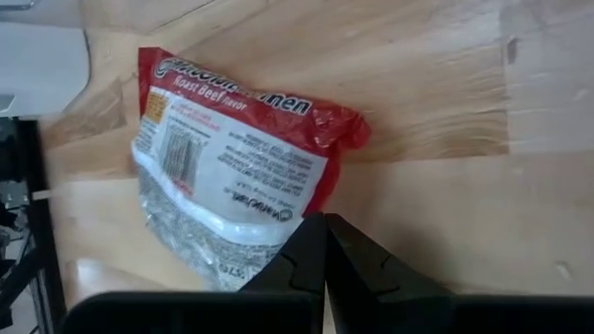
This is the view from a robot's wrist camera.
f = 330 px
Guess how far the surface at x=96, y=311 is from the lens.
34 mm
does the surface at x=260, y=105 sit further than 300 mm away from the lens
No
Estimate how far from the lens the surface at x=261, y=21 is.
160 mm
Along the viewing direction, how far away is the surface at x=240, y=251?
132 mm
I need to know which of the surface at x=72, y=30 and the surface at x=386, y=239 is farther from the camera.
The surface at x=72, y=30
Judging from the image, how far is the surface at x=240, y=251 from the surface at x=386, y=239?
59 mm
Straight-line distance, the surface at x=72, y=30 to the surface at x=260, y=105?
260 mm
